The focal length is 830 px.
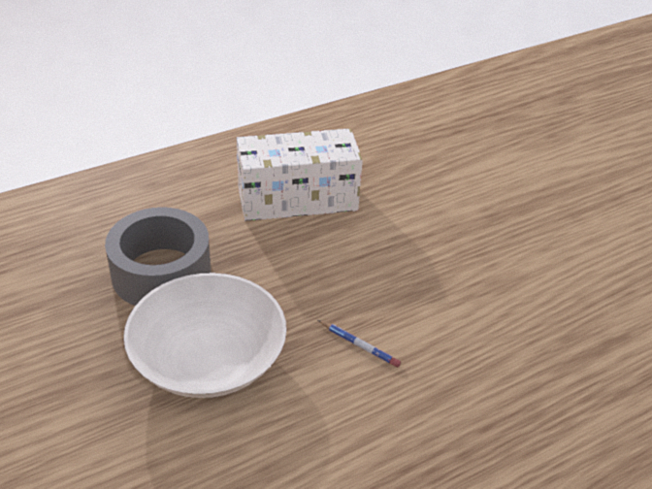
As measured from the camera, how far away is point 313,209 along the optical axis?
0.954 meters

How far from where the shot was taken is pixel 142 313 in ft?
2.585

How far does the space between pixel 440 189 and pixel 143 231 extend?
361 mm

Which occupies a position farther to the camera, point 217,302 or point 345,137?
point 345,137

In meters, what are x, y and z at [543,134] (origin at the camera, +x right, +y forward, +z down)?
(0.290, 1.104, -0.147)

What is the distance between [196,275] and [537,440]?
1.174ft

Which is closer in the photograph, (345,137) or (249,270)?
(249,270)

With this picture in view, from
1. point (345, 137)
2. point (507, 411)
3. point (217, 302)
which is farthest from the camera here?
point (345, 137)

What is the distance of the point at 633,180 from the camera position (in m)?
1.035

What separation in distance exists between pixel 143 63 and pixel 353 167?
6.906ft

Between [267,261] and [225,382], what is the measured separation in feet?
0.568

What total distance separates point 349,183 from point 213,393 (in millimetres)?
323

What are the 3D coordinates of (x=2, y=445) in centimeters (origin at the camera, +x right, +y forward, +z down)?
(-28.0, 71.4, 17.4)

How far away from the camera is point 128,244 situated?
2.859 feet

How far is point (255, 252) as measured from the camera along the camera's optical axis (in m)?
0.909

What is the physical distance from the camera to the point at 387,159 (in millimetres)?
1047

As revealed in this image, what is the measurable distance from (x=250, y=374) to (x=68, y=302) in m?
0.217

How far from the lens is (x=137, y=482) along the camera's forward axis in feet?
2.273

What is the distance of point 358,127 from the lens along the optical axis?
109.8 cm

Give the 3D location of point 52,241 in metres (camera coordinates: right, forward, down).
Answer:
(-0.301, 0.909, -0.004)

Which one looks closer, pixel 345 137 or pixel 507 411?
pixel 507 411

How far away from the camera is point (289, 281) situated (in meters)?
0.877

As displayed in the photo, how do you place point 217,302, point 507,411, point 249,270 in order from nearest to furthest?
point 507,411 → point 217,302 → point 249,270
